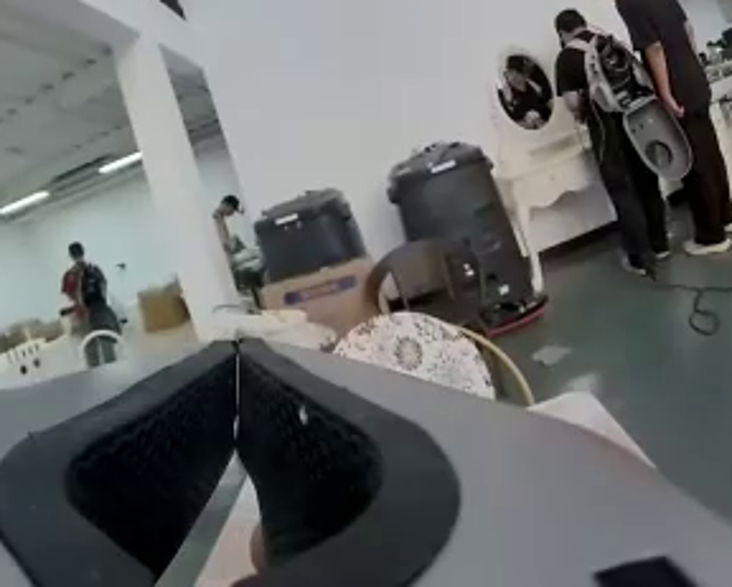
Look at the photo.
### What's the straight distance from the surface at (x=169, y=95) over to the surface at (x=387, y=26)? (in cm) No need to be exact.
approximately 168 cm

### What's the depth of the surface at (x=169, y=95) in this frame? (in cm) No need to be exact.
approximately 180 cm

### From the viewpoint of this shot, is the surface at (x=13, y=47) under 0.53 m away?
no

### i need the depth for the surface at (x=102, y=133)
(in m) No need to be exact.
approximately 3.26 m

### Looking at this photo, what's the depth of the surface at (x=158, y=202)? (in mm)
approximately 1854 mm

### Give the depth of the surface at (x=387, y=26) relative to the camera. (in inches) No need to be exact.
approximately 95 in

